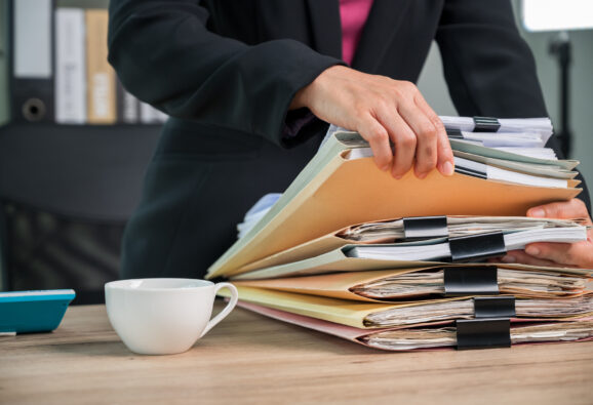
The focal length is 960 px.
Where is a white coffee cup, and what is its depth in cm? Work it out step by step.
Location: (163, 312)
Edge pixels: (108, 316), (234, 307)
Span in pixels = sqrt((234 - 108)^2 + (316 - 307)^2) = 126 px
Physical span: about 10.7 cm
Distance = focal length * physical span / span in pixels = 960 * 10.7 / 126 = 81.5 cm
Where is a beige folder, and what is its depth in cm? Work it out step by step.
Location: (372, 202)
Edge pixels: (209, 270), (576, 180)
Span in pixels = sqrt((576 - 209)^2 + (270 - 180)^2) = 378 px
Physical span: about 33.8 cm
Distance = focal length * physical span / span in pixels = 960 * 33.8 / 378 = 85.8 cm
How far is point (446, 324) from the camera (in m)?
0.838
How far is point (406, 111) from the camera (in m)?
0.842
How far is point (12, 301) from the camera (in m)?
0.893
